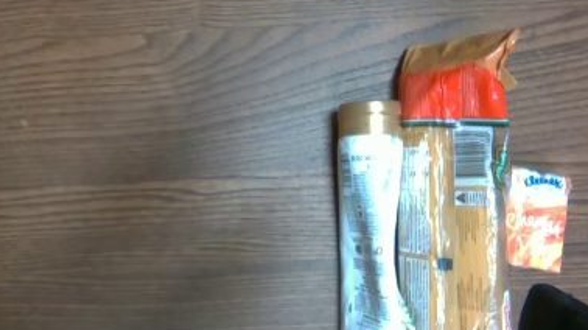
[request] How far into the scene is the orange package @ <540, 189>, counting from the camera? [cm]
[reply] Its depth is about 38.1 cm.
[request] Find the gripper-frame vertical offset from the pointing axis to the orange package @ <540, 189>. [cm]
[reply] Move 13.3 cm down.
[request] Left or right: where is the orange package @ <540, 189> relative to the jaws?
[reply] Pretty sure it's right.
